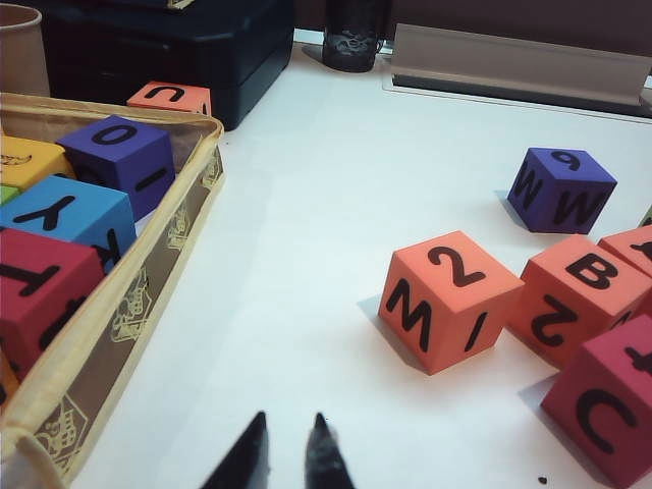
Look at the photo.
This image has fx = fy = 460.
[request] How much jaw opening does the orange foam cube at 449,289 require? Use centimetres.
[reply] 6.9 cm, roughly.
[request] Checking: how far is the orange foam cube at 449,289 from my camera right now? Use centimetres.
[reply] I'd estimate 23.3 cm.
